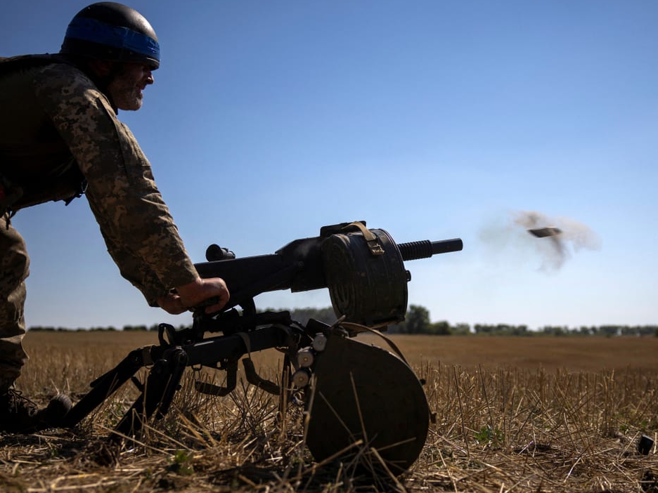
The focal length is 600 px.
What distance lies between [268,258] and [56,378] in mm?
6381

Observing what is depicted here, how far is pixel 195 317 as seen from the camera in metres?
3.92

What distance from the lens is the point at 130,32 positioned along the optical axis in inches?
153

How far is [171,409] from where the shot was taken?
13.8 feet

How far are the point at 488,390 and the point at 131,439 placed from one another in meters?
5.05

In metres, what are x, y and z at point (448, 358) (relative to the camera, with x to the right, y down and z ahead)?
(4.06, 3.80, 20.34)

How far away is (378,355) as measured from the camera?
124 inches

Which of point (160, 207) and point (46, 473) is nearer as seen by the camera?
point (46, 473)

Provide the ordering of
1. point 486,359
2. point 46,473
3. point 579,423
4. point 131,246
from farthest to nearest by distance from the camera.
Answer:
point 486,359 → point 579,423 → point 131,246 → point 46,473

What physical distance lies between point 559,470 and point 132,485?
2.65 meters

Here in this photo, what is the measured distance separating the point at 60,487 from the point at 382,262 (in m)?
2.35

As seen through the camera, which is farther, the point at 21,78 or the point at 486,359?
the point at 486,359

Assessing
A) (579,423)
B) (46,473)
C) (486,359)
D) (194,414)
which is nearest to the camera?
(46,473)

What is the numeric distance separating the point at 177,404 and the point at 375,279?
1866mm

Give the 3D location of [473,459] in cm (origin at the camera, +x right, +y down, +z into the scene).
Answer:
(89, 131, 370)

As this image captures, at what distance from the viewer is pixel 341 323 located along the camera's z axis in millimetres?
3306

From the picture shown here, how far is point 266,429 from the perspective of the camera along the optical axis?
3.97 m

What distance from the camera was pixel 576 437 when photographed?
4872 mm

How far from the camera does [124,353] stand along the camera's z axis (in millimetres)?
14265

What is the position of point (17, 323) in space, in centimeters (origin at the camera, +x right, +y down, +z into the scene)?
(-234, 58, 451)

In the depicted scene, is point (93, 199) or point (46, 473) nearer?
point (46, 473)

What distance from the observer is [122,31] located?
152 inches

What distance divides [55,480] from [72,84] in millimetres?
2123
